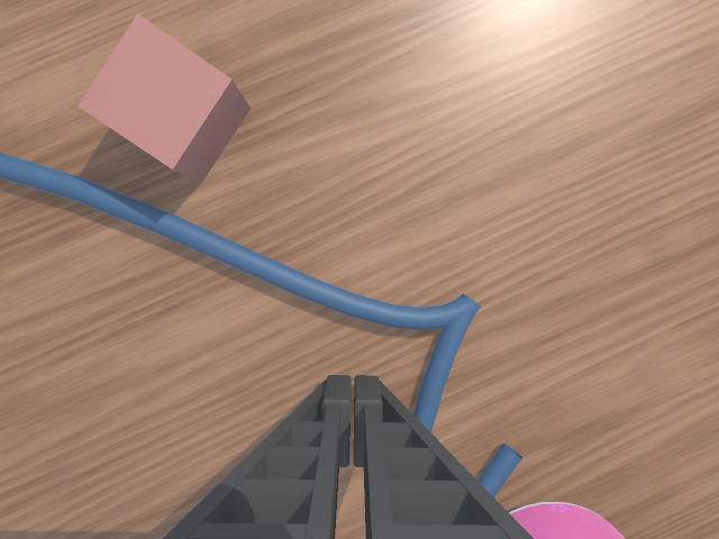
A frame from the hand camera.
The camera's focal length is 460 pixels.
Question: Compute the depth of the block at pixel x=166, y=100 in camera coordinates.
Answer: That's 9.7 centimeters.

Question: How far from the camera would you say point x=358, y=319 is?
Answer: Roughly 12.7 centimeters from the viewpoint.

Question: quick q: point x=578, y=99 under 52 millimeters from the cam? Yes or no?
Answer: no

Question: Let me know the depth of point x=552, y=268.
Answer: 12.9 centimeters from the camera.

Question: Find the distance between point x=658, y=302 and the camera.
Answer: About 13.2 centimeters.

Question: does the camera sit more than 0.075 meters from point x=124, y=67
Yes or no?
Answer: yes

